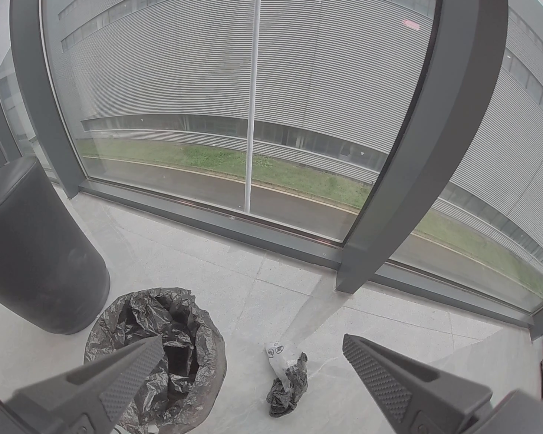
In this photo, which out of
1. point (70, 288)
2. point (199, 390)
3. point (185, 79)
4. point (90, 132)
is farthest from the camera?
point (90, 132)

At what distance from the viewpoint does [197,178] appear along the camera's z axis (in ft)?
2.245

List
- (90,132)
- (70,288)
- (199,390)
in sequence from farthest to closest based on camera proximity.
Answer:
(90,132) → (70,288) → (199,390)

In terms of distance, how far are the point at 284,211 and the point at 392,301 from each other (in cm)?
49.0

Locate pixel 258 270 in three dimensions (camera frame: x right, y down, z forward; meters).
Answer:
(-0.040, 0.174, 0.612)

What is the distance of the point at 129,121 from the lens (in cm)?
57.5

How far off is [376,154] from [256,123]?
0.320m

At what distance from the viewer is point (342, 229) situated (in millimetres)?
637

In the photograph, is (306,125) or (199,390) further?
(306,125)

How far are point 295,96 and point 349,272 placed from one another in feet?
1.577

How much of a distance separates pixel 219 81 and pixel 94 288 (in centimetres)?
66.7

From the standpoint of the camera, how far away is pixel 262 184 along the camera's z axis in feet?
2.058

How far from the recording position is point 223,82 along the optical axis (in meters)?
0.449

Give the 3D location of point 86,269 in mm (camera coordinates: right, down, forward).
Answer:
(-490, 128, 364)

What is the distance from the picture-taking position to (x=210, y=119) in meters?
0.525

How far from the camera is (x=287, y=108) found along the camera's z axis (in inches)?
18.09

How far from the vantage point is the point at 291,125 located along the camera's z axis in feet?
1.592

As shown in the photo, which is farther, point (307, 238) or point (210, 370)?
point (307, 238)

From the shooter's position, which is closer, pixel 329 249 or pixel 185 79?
pixel 185 79

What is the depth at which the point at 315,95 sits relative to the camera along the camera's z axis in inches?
16.64

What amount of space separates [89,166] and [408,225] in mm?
1375

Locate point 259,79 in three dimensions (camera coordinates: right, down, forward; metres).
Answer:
(-0.022, -0.338, 0.428)

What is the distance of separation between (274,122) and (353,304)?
585 mm
